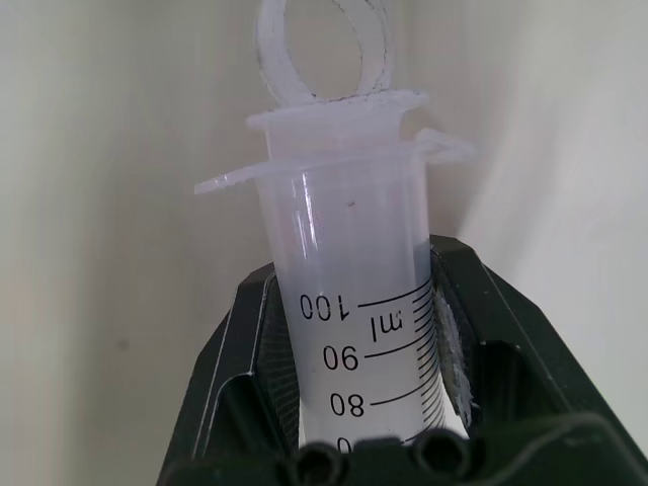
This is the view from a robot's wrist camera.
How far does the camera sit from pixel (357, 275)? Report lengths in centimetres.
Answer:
Roughly 7.3 centimetres.
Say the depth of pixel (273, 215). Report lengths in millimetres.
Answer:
Estimated at 75 millimetres.
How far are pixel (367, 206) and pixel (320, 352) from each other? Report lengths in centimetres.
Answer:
The distance is about 3.0 centimetres.
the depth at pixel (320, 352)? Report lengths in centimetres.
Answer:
The depth is 7.8 centimetres.
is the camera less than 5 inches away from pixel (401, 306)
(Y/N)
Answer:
Y.
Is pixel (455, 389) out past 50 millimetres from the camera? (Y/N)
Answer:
Y.
